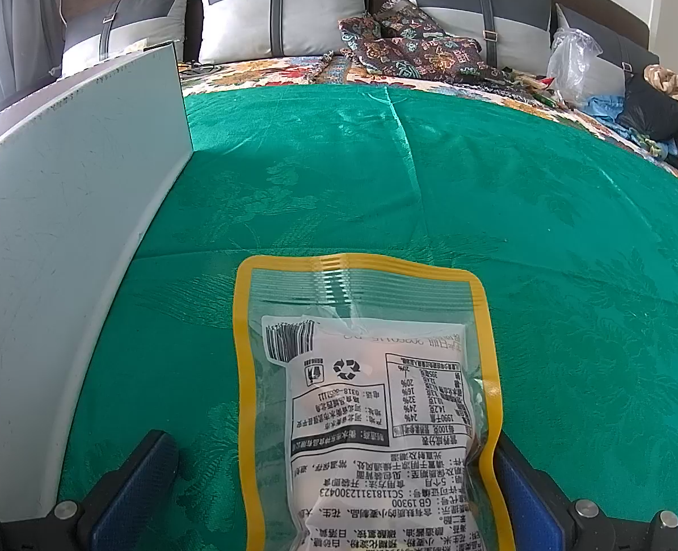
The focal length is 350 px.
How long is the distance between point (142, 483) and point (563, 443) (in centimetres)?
14.7

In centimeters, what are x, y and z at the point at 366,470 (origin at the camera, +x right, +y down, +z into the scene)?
(0.8, 5.1, 8.2)

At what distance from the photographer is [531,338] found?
13.9 cm

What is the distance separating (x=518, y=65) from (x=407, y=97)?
87.5 centimetres

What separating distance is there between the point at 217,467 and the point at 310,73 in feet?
2.758

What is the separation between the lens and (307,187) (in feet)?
0.713

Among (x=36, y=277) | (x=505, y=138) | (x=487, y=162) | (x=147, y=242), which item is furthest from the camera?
(x=505, y=138)

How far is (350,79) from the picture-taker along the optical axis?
2.343 feet

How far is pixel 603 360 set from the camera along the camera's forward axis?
0.431 feet

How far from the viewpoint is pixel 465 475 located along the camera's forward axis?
0.083 metres

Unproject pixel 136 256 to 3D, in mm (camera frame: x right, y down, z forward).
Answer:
(-111, -14, 171)

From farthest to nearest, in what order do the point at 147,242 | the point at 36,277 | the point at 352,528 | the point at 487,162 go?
the point at 487,162 > the point at 147,242 > the point at 36,277 > the point at 352,528

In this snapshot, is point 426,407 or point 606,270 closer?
point 426,407

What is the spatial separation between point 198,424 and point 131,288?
0.086 meters

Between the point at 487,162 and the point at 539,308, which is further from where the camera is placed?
the point at 487,162

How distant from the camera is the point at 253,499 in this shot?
0.088 m

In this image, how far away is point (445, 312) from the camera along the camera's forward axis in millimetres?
122

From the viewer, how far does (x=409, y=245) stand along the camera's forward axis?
0.589 ft

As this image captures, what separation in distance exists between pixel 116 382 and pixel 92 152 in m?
0.105

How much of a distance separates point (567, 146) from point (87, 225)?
46.7cm

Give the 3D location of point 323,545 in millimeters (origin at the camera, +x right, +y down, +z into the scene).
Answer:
(-3, 66, 67)

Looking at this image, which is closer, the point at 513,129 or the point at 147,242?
the point at 147,242

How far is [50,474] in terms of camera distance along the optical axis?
0.079m
